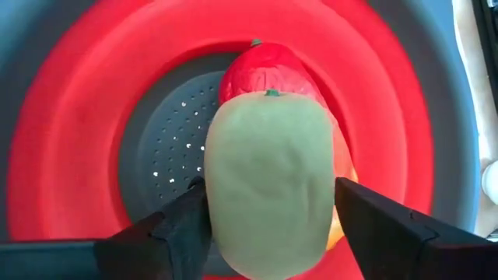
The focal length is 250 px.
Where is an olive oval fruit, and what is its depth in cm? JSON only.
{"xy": [268, 183], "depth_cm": 8.5}
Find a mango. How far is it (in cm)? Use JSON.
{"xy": [268, 66], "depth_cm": 12.2}
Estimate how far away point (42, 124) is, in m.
0.081
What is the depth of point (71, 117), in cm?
8.9
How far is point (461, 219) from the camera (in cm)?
12.4
